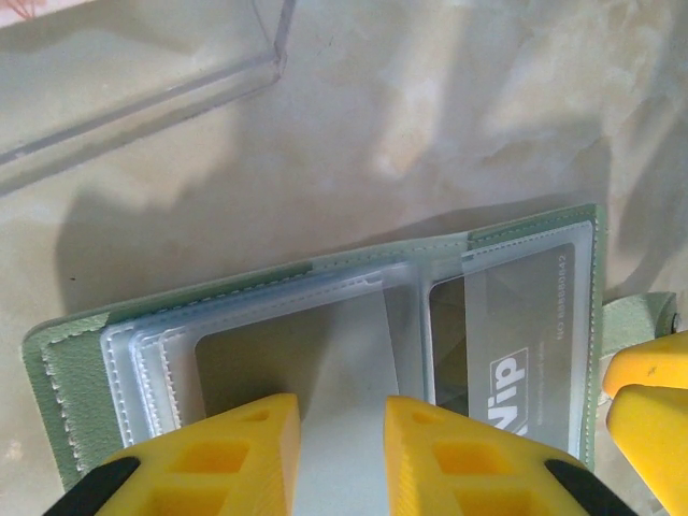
**Question:** Give me the direct distance from the spot at (352, 163) to the spot at (431, 398).
(A) 41 millimetres
(B) 65 millimetres
(C) 101 millimetres
**Answer:** (B) 65 millimetres

**Question:** Which has the larger depth value, the spot at (650, 206) or the spot at (352, 163)?
(A) the spot at (352, 163)
(B) the spot at (650, 206)
**Answer:** (B) the spot at (650, 206)

**Question:** camera to the spot at (656, 484) distance pls
(A) 158 millimetres
(B) 103 millimetres
(C) 242 millimetres
**Answer:** (B) 103 millimetres

**Question:** what is distance of the spot at (431, 398) to the camera
(A) 112 millimetres
(B) 189 millimetres
**Answer:** (A) 112 millimetres

**Question:** the spot at (246, 285) further than 170 millimetres from cam
(A) Yes
(B) No
**Answer:** (B) No

**Question:** What is the distance between the camera and the spot at (60, 476)?
(A) 143 millimetres
(B) 84 millimetres
**Answer:** (B) 84 millimetres

**Question:** How far away does the spot at (385, 87) sit from the point where this was shot?
(A) 227 millimetres
(B) 152 millimetres
(C) 102 millimetres
(D) 338 millimetres
**Answer:** (C) 102 millimetres

